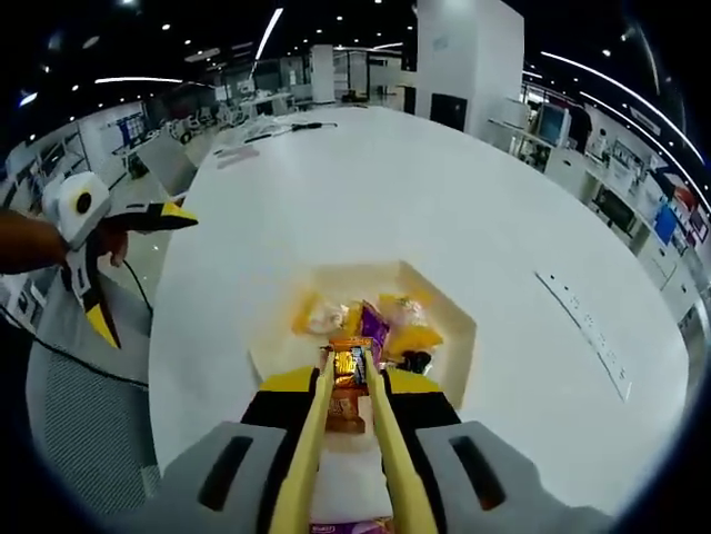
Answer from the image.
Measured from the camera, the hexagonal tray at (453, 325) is two hundred twenty-seven millimetres away.
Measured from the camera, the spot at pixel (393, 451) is fifty-one millimetres away.
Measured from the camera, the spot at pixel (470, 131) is two thousand one hundred two millimetres away.
